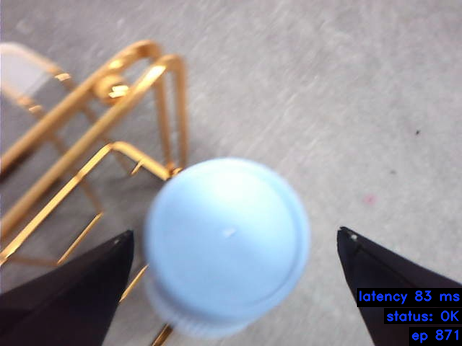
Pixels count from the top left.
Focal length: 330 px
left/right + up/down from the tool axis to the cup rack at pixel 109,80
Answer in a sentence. That's 0.065 metres left and 0.057 metres up.
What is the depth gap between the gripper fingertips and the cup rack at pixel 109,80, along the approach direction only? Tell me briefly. Looks like 0.059 metres.
